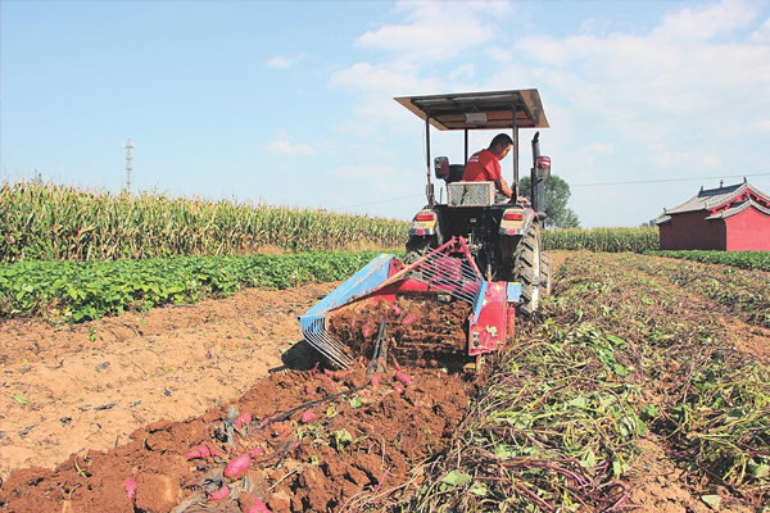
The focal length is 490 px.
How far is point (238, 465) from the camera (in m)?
2.663
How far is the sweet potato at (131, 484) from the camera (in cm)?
243.8
